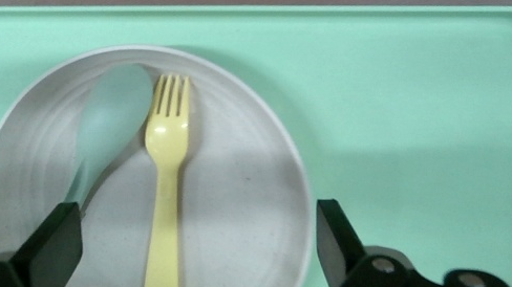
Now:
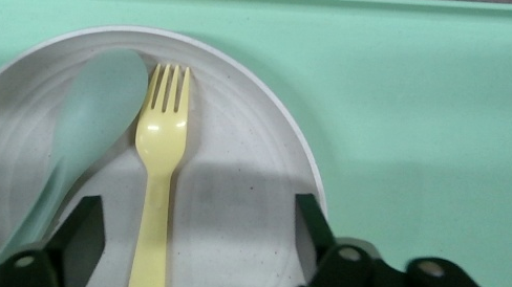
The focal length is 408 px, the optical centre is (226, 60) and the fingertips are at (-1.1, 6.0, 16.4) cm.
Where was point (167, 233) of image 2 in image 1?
[177, 220]
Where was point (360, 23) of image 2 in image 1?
[336, 30]
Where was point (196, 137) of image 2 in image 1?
[198, 136]
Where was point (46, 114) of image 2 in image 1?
[70, 122]
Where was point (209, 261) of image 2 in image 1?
[215, 243]
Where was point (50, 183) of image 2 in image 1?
[76, 181]
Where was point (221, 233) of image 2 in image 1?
[224, 218]
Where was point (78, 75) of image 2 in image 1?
[93, 88]
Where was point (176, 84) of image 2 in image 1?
[177, 92]
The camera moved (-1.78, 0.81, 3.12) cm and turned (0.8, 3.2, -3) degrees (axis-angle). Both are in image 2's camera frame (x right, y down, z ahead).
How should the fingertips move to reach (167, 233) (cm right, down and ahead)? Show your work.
Same point in image 1: (177, 220)
Lens distortion: small
Without the rotation = (177, 220) rotated by (-0.8, -3.2, 3) degrees = (145, 225)
Shift in x = 145 - 167 = -22 px
Pixels from centre = 145 - 226 = -81 px
Depth = (focal length * move right - pixels from centre * move ahead) / shift = (408 * (-1.78) - (-81) * 3.12) / (-22) = (-726.24 - (-252.72)) / (-22) = -473.52 / (-22) = 21.5 cm
Right of the camera = (x - centre x) * depth / focal length = (167 - 226) * 21.5 / 408 = -3.1 cm
Down from the camera = (y - centre y) * depth / focal length = (233 - 60) * 21.5 / 408 = 9.1 cm
From the fingertips = (right, down, depth) - fingertips = (-3.1, 9.1, 21.5) - (-1.1, 6.0, 16.4) = (-2.0, 3.1, 5.1) cm
Between the fingers? no
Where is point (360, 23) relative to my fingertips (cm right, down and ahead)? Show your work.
Same point in image 1: (336, 30)
Lens distortion: small
Without the rotation = (336, 30) rotated by (-0.8, -3.2, 3) degrees = (313, 41)
Shift in x = 313 - 360 = -47 px
Pixels from centre = 313 - 226 = 87 px
Depth = (focal length * move right - pixels from centre * move ahead) / shift = (408 * (-1.78) - 87 * 3.12) / (-47) = (-726.24 - 271.44) / (-47) = -997.68 / (-47) = 21.2 cm
Right of the camera = (x - centre x) * depth / focal length = (360 - 226) * 21.2 / 408 = 7.0 cm
Down from the camera = (y - centre y) * depth / focal length = (23 - 60) * 21.2 / 408 = -1.9 cm
From the fingertips = (right, down, depth) - fingertips = (7.0, -1.9, 21.2) - (-1.1, 6.0, 16.4) = (8.1, -7.9, 4.8) cm
Between the fingers? no
